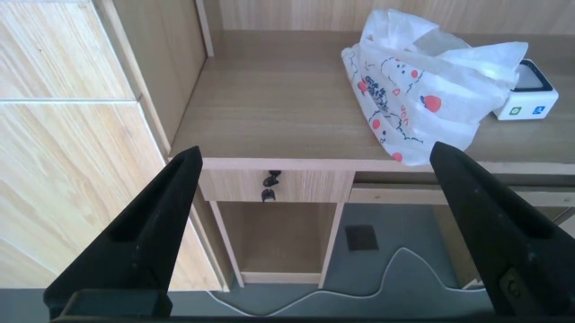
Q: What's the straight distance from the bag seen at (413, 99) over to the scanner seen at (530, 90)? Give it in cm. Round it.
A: ~27 cm
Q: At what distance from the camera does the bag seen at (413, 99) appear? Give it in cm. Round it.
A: ~41 cm
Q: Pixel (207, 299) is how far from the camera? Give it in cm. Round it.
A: ~97 cm
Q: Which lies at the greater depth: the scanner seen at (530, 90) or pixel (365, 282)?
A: pixel (365, 282)
